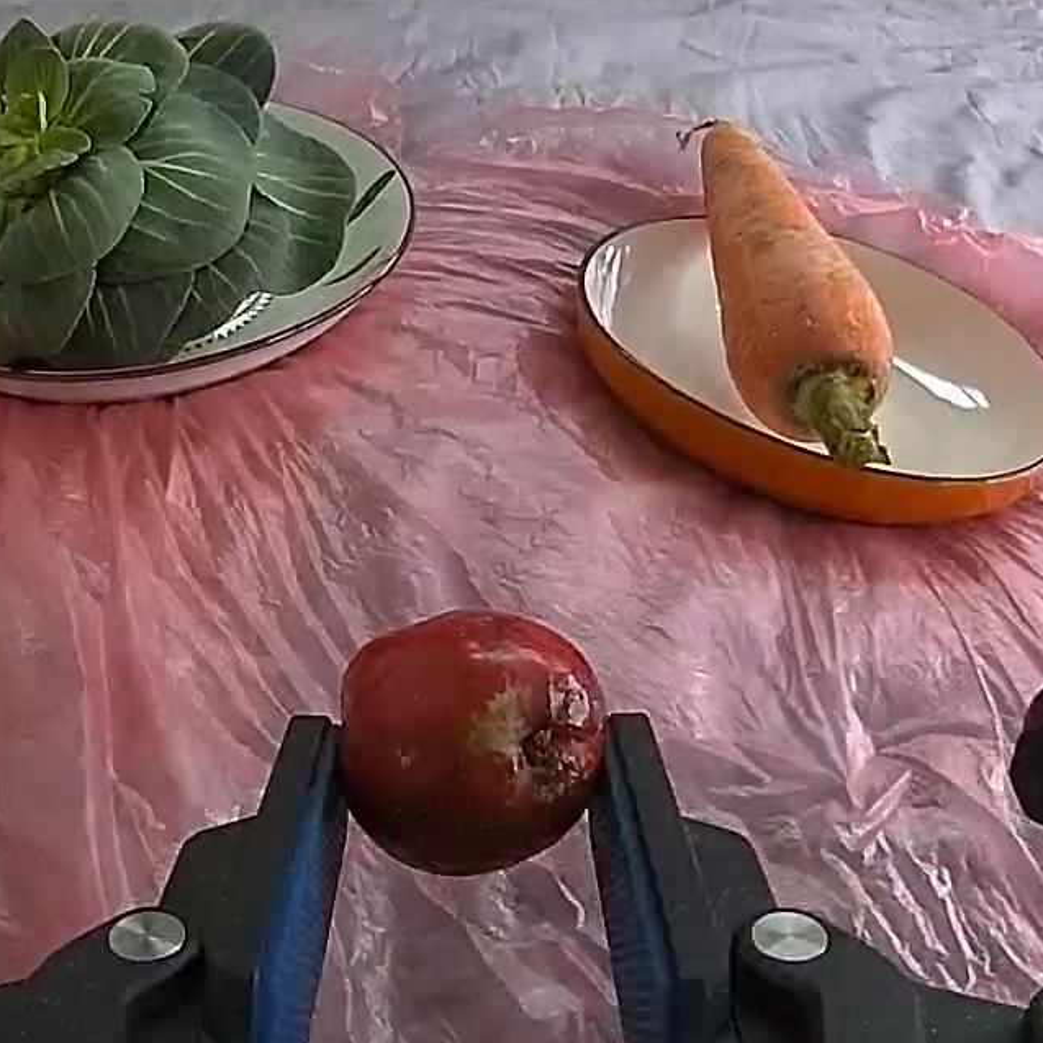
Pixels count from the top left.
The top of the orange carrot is 4.0 cm above the bed.
